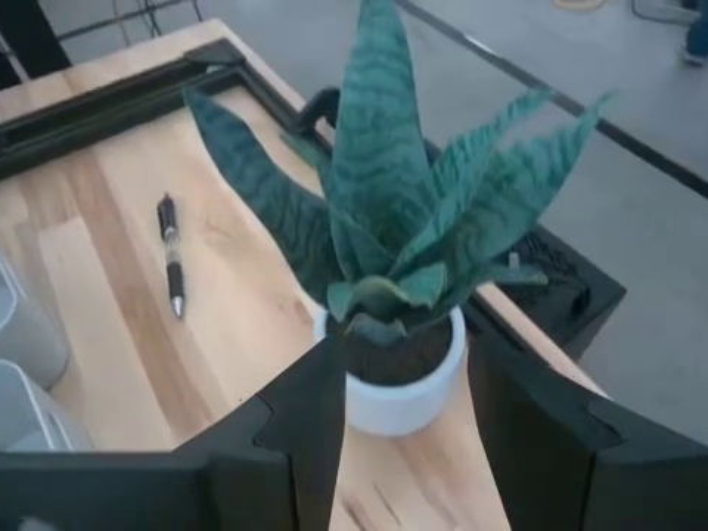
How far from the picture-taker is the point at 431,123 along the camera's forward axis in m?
2.020

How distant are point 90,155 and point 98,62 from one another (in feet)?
0.652

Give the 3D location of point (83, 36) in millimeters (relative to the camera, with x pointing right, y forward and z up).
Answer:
(-1303, 2313, 1105)

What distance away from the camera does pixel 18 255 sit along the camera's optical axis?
0.456 m

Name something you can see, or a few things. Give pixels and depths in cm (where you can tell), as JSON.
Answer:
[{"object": "black pen", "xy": [168, 254], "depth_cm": 44.1}, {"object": "bench", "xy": [109, 280], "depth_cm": 43.2}, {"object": "potted plant", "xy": [390, 295]}]

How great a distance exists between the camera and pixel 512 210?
0.757 ft

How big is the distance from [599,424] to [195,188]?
1.603 feet

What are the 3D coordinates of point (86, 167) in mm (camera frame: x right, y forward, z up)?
(-295, 529, 108)

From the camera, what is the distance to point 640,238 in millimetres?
1546

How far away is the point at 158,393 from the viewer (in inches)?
14.36

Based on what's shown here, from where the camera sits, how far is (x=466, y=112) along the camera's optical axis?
205.3 centimetres

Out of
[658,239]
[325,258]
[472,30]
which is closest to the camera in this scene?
[325,258]

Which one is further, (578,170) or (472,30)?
(472,30)

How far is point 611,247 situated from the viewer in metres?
1.532

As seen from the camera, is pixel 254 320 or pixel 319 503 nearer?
pixel 319 503

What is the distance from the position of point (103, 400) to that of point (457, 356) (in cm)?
26.8

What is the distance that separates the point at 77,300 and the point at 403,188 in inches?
12.90

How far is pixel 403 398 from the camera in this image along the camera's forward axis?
0.917 ft
